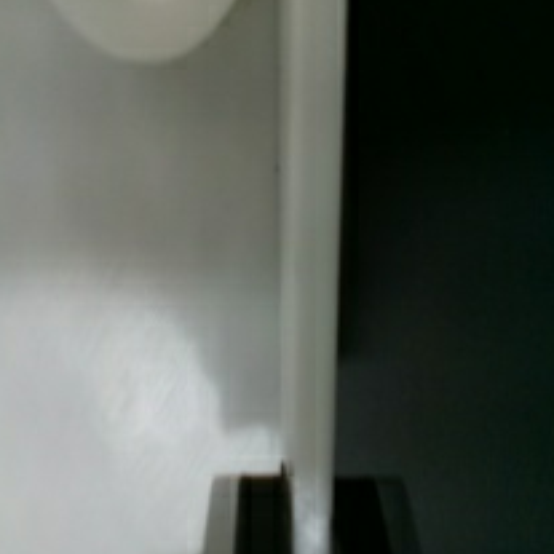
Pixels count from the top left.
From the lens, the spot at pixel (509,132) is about 9.4 cm away.
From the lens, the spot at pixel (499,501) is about 11.3 cm away.
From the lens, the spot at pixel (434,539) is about 11.4 cm away.
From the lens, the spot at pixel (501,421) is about 10.8 cm away.
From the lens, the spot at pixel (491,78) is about 9.1 cm away.
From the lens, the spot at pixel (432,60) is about 8.9 cm away.
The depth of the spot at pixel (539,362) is 10.6 cm.
